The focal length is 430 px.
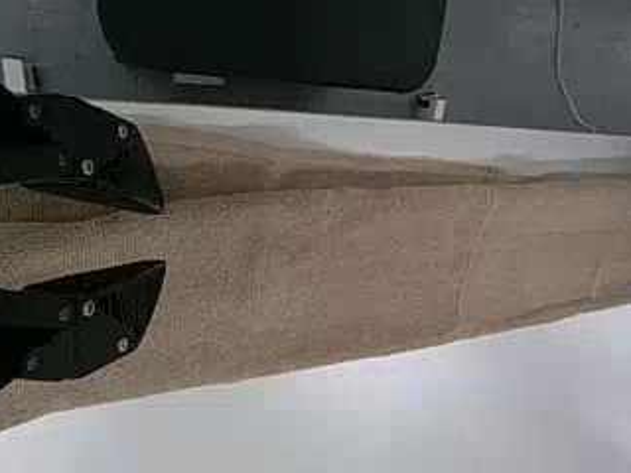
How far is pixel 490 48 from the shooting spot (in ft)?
4.273

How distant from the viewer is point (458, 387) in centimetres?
44.0

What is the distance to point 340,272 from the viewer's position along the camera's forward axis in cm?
31.0

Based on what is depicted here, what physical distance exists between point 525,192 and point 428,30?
57.4 cm

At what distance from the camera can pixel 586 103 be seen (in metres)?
1.560

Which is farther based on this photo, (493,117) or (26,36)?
(493,117)

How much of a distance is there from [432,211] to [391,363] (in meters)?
0.147

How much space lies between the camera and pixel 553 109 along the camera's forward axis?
150.0 cm

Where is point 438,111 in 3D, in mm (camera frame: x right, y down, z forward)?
(363, -369, 1263)

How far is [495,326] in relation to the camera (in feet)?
1.338

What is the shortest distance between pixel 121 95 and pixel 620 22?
5.403 ft

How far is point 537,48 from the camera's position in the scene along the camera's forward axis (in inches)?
54.14

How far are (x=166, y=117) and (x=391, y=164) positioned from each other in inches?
6.12

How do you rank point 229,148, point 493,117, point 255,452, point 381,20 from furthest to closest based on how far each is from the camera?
1. point 493,117
2. point 381,20
3. point 255,452
4. point 229,148

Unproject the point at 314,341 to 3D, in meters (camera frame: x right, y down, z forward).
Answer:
(-0.001, 0.078, 0.319)

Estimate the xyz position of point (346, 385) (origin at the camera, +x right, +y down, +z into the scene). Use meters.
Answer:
(0.026, 0.128, 0.369)

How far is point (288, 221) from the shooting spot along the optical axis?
0.885ft

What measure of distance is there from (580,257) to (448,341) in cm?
17.6

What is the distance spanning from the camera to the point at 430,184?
330 millimetres

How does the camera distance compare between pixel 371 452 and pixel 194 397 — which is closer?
pixel 194 397

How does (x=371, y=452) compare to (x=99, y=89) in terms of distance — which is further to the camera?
(x=99, y=89)

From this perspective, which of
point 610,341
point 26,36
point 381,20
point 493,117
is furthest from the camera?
point 493,117

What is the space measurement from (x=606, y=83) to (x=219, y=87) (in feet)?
4.604
